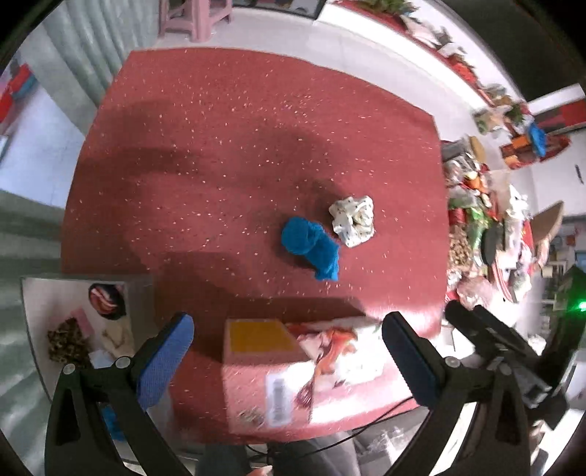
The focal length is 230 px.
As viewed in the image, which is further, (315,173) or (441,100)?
(441,100)

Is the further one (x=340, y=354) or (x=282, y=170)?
(x=282, y=170)

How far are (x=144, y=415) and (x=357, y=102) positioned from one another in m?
0.513

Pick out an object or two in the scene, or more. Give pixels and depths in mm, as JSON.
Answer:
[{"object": "red carpet", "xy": [219, 146], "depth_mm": 301}]

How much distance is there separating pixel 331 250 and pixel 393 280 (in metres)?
0.174

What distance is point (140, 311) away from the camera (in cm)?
21.4

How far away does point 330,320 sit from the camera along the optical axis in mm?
335

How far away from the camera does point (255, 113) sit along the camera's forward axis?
0.317 metres

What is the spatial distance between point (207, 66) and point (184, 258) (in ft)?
1.157

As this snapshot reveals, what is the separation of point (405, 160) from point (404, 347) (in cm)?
42.8

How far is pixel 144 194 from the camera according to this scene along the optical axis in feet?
0.889

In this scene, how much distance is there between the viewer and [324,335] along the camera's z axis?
26.5 centimetres

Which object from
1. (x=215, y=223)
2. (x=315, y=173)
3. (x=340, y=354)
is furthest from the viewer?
(x=315, y=173)

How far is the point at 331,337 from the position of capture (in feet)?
0.874

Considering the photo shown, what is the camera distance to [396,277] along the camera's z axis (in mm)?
373

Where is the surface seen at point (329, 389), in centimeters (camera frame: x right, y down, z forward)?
(5.7, 19.1, 26.3)

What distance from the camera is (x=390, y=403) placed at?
1.203 ft

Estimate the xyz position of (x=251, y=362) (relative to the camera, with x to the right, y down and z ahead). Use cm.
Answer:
(-2.9, 9.1, 16.4)
